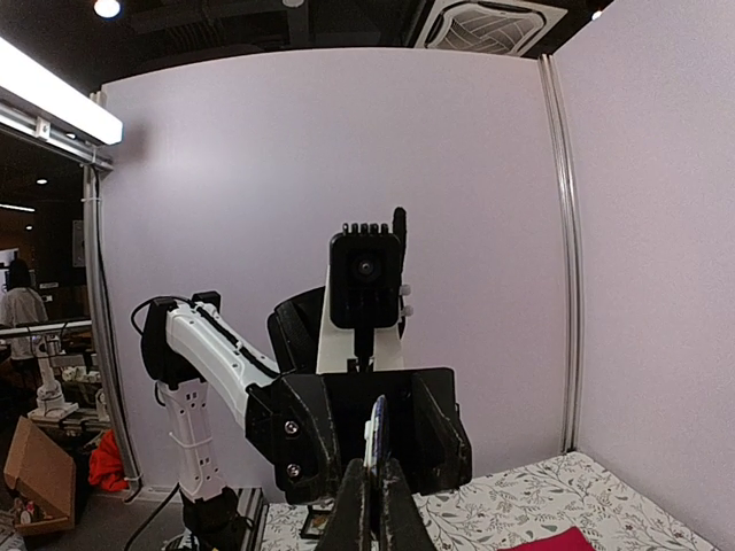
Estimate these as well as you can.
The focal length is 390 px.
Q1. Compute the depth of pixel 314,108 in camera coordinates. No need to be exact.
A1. 0.73 metres

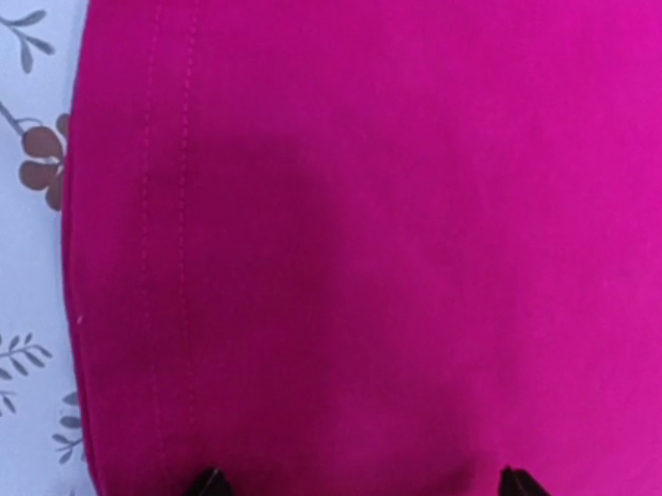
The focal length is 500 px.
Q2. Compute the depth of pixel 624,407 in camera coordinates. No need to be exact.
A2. 0.10 metres

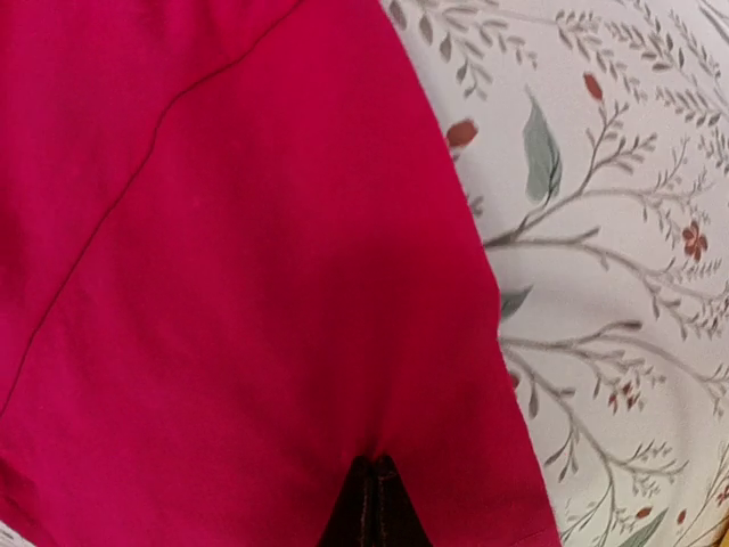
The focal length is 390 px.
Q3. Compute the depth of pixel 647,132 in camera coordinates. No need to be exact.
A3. 0.10 metres

